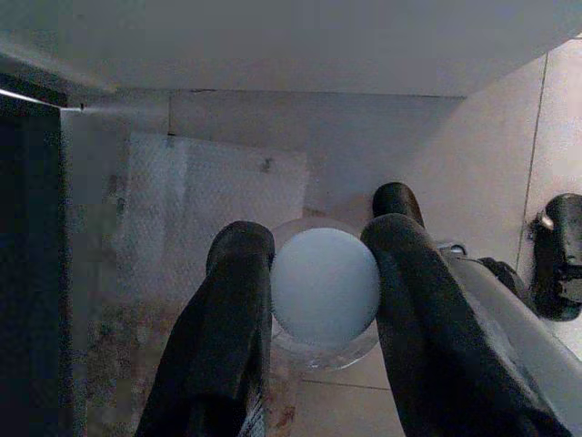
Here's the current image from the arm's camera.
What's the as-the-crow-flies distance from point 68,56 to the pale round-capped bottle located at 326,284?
Around 52.4 cm
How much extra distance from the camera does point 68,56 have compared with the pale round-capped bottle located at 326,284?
Around 37.7 cm
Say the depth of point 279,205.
Around 60.6 cm
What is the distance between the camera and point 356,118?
Around 58.6 cm
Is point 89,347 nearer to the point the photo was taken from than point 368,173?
No
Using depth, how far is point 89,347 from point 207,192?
Around 37.3 cm
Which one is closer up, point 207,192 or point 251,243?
Point 251,243
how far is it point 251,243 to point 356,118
Around 53.5 cm
